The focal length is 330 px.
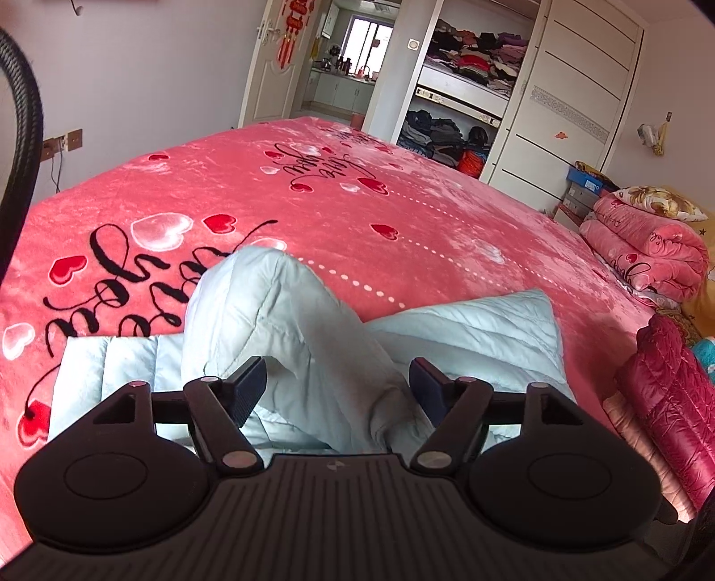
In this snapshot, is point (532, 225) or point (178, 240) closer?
point (178, 240)

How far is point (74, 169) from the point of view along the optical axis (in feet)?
3.416

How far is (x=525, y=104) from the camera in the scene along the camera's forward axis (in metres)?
1.784

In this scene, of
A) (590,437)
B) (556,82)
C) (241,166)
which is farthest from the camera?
(556,82)

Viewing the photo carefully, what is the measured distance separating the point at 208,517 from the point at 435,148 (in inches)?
100.19

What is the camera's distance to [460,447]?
6.5 centimetres

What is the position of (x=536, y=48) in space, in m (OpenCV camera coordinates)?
(1.347, -1.653, 1.547)

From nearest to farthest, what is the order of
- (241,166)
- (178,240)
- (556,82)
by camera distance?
(178,240) < (241,166) < (556,82)

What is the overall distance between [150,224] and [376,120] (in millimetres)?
2414

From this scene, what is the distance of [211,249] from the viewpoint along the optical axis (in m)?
0.327

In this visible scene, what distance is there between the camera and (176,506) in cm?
4.5

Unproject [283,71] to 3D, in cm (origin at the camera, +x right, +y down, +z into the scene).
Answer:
(-44.3, -173.1, 222.6)

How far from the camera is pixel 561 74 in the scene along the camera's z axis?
5.156ft

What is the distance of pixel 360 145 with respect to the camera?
935 mm

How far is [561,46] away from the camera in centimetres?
146.0

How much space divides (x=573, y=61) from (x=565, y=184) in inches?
36.87

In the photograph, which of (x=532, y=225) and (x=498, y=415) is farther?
(x=532, y=225)

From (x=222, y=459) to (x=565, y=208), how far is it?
2412 mm

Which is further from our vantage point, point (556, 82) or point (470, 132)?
point (470, 132)

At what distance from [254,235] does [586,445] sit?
0.366 meters

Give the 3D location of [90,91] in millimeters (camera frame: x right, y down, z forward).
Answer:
(-1027, -825, 918)

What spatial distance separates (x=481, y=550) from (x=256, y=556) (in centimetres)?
3.5

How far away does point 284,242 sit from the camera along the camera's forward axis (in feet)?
1.237
